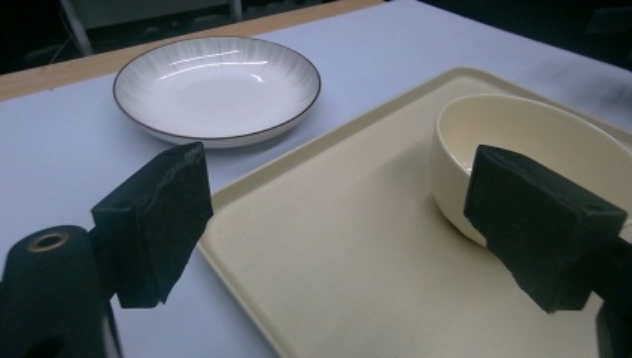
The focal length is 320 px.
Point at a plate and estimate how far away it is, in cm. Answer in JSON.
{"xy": [216, 85], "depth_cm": 33.3}
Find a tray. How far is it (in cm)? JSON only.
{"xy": [336, 246], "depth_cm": 21.1}
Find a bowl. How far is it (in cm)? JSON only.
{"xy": [522, 140], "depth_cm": 24.9}
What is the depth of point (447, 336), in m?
0.176
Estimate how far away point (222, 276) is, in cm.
17.8
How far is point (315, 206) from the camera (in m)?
0.233
